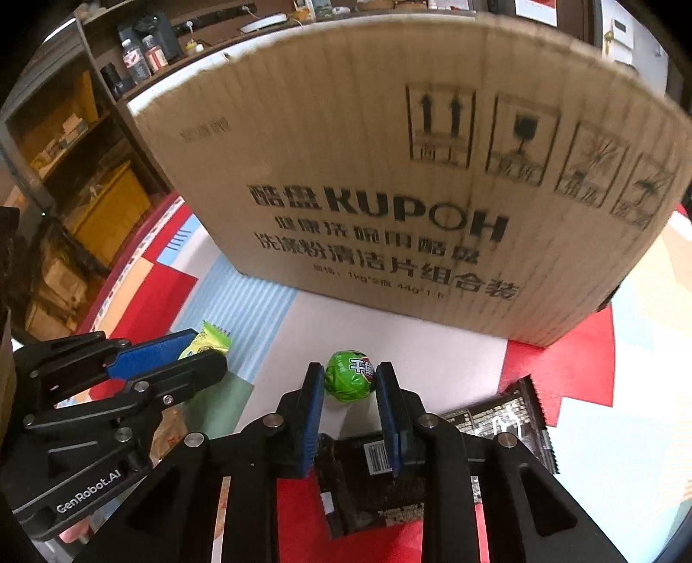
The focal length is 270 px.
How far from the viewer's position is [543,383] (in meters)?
0.122

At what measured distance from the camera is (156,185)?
0.787 metres

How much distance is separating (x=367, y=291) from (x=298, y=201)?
0.066 m

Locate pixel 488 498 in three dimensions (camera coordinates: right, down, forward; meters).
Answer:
(0.040, 0.058, 0.053)

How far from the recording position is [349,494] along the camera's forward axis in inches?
4.15

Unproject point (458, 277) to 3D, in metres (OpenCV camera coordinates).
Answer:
(0.046, -0.009, 0.106)

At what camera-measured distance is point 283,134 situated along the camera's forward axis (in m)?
0.072

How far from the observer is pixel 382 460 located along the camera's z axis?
0.110 m

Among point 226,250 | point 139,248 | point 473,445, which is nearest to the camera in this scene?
point 473,445

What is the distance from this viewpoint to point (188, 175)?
0.347 feet

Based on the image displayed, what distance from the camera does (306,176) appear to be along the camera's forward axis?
3.39 inches

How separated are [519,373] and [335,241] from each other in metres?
0.127

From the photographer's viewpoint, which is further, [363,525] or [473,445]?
[363,525]

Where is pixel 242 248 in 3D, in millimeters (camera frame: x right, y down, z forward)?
(-67, -31, 156)

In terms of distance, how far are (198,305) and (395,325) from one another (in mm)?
163

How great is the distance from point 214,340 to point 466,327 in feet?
0.453

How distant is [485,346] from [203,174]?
0.580 feet

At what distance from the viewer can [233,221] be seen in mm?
131

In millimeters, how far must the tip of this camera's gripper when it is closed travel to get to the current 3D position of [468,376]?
67

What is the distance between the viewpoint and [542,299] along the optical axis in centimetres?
9.4

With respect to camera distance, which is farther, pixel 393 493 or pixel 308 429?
pixel 393 493

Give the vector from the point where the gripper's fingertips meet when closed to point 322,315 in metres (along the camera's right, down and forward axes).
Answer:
(-0.019, -0.025, 0.045)

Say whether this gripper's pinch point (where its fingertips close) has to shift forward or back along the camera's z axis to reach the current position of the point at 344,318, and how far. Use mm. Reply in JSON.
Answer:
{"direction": "forward", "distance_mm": 41}

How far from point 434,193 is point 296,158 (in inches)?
1.85

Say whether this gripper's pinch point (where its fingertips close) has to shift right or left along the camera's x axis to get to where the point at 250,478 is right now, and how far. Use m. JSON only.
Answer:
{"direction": "left", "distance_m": 0.026}

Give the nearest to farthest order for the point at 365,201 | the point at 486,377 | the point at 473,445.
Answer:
the point at 473,445, the point at 365,201, the point at 486,377

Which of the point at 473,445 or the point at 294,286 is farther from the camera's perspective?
the point at 294,286
